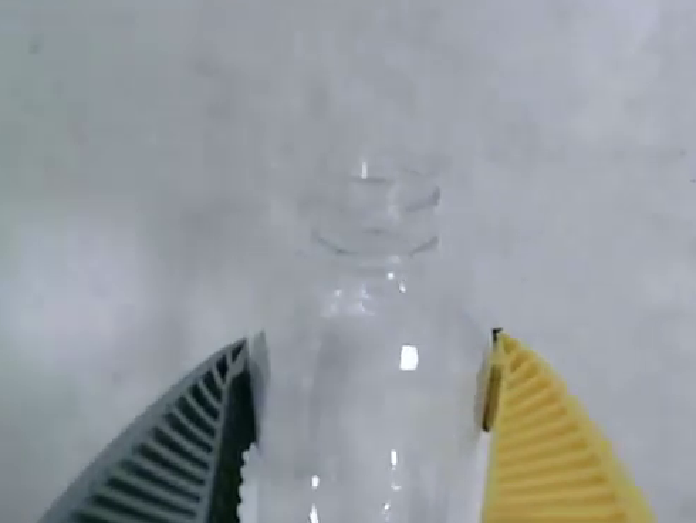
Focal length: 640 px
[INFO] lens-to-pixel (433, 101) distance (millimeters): 147
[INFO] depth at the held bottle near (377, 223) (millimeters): 146
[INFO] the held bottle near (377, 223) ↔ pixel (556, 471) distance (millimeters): 70
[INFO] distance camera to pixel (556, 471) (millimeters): 93
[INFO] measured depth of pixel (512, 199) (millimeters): 152
